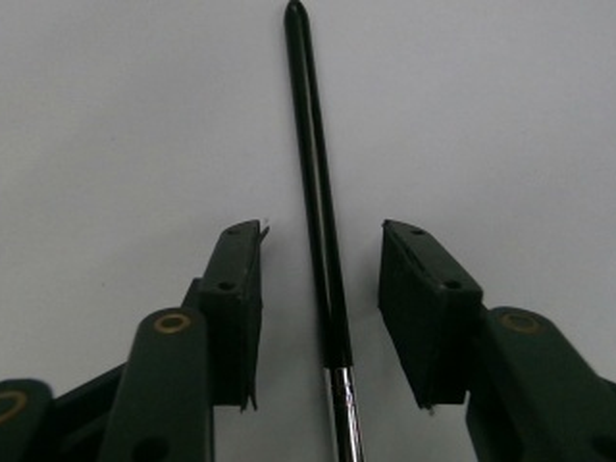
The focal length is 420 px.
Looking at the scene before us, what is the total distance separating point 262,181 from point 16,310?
76 mm

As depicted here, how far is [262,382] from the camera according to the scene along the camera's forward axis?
0.109m

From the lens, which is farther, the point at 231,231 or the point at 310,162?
the point at 310,162

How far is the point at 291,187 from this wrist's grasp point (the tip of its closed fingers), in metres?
0.021

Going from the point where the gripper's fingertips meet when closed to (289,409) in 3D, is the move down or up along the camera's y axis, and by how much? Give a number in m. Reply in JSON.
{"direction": "down", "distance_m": 0.039}

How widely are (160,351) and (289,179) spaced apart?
6.7cm

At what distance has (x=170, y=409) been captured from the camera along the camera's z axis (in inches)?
2.02

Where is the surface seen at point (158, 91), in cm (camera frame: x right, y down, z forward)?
(-4.4, -4.1, 11.9)

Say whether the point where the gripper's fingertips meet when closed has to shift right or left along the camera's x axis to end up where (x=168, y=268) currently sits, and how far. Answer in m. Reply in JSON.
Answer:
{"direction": "left", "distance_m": 0.040}

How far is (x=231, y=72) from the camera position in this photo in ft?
0.396

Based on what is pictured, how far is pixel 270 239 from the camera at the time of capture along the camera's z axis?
0.375ft

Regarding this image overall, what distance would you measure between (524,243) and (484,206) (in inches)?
0.57

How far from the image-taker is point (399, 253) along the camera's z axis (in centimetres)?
8.4

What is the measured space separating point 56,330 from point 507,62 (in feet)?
0.484

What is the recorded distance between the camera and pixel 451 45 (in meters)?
0.125

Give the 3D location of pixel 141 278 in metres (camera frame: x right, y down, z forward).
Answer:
(-0.045, 0.013, 0.111)

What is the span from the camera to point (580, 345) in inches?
4.49

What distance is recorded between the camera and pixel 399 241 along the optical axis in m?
0.086

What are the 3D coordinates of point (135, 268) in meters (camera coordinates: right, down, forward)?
(-0.047, 0.010, 0.111)

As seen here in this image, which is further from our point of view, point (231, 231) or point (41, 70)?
point (41, 70)

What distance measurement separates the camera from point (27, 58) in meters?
0.119

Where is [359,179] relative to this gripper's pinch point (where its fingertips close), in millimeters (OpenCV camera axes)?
(12, -22, 4)

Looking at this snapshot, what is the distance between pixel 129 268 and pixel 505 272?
0.102m
